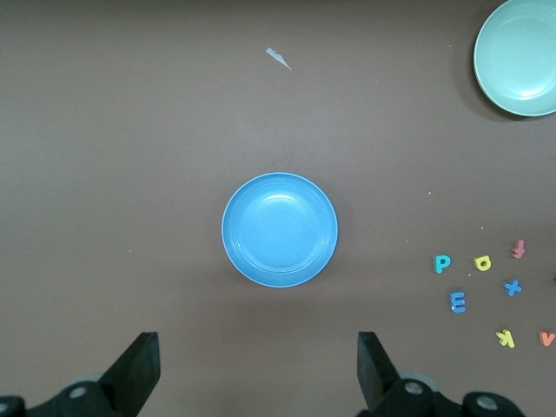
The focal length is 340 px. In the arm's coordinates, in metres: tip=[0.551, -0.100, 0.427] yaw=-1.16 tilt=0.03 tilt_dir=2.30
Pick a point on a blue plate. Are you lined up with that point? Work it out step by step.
Blue plate: pixel (279, 221)
Where the gripper would land: (281, 224)
Gap right in the image ~ -0.004 m
Gap up in the image ~ 0.006 m
Image right, in the arm's axes = (cos(yaw), sin(yaw)) = (cos(-1.16), sin(-1.16)) = (0.399, -0.917)
Image up, in the arm's axes = (-sin(yaw), cos(yaw)) = (0.917, 0.399)
Move = gap right * image right + gap up * image up = -0.004 * (0.399, -0.917) + 0.006 * (0.917, 0.399) = (0.004, 0.006) m
New position = tip + move = (0.551, -0.100) + (0.004, 0.006) = (0.555, -0.094) m
Distance to move = sqrt(0.004**2 + 0.006**2) = 0.007 m
Lined up (within 0.02 m)? 0.007 < 0.02, so yes
